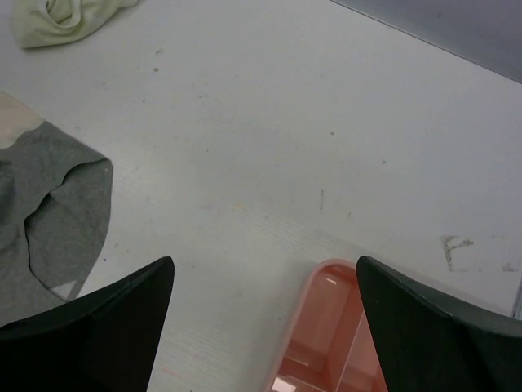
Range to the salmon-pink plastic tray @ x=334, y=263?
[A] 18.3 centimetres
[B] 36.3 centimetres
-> [B] 36.3 centimetres
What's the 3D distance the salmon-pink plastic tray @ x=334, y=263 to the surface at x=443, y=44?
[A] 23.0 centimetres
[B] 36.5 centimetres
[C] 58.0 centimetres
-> [B] 36.5 centimetres
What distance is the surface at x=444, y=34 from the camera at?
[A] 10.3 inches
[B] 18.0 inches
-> [B] 18.0 inches
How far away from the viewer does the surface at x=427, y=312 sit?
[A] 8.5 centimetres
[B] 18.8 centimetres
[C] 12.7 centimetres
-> [A] 8.5 centimetres
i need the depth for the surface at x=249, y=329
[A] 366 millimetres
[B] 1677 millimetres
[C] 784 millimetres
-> [A] 366 millimetres
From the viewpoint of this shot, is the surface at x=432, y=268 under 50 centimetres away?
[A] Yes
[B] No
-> [A] Yes
